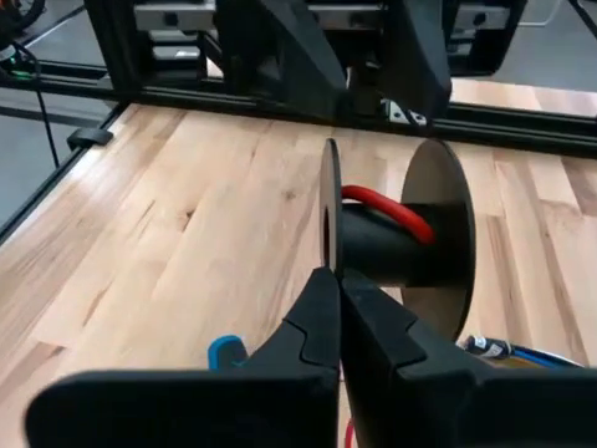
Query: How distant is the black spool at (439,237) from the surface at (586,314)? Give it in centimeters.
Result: About 34.6 centimeters.
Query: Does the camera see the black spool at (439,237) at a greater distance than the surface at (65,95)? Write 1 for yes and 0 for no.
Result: 0
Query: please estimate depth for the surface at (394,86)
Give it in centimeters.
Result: The depth is 16.3 centimeters.
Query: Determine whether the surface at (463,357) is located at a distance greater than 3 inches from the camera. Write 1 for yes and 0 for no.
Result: 0
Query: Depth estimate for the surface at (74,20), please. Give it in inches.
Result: Somewhere near 113.2 inches.
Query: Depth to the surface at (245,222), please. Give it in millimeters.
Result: Depth: 451 millimeters.
